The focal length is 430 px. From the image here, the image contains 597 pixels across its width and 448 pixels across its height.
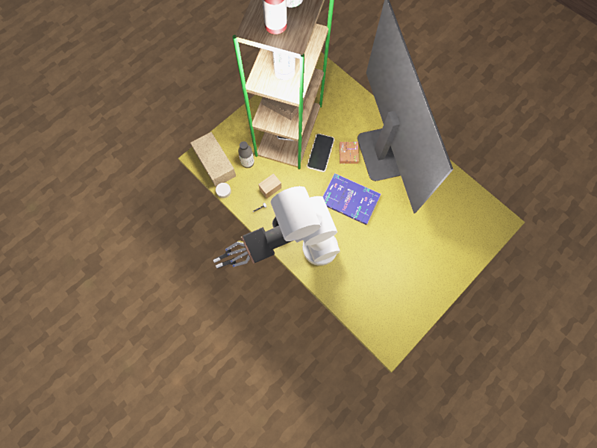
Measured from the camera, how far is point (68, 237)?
2.490m

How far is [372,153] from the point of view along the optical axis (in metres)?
1.727

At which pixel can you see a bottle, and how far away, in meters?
(245, 155), 1.610 meters

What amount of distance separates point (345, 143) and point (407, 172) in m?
0.323

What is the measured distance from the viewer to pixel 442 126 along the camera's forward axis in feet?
8.978

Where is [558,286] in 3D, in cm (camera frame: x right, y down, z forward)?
(148.8, 35.7, 243.7)

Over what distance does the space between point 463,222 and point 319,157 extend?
2.039 ft

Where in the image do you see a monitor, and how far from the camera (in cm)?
(402, 119), 143.4 cm

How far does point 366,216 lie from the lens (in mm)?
1636

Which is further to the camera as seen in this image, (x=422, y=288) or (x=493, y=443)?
(x=493, y=443)

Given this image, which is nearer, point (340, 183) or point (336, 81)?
point (340, 183)

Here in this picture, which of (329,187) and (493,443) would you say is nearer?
(329,187)

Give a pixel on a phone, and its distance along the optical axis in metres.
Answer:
(320,152), 1.728 metres

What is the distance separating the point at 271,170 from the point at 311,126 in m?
0.252

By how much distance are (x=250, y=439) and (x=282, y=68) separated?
1831 mm

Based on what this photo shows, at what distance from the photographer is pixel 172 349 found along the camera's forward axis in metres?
2.311

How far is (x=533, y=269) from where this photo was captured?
8.083 feet

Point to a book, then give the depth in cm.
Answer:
[351,198], 165.7 cm

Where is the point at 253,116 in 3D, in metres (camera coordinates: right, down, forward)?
(-0.189, -0.448, 1.783)

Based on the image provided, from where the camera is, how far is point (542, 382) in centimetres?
228.1

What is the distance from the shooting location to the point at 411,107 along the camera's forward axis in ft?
4.396
